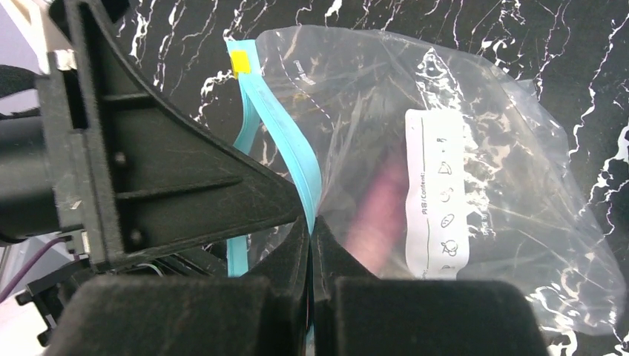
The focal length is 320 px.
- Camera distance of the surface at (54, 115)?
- Approximately 5 in
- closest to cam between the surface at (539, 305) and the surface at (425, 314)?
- The surface at (425, 314)
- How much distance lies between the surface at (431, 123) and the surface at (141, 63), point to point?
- Approximately 16 in
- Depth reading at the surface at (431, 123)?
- Approximately 13 in
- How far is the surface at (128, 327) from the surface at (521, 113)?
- Approximately 15 in
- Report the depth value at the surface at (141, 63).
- Approximately 19 in
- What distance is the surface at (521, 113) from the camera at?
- Approximately 12 in
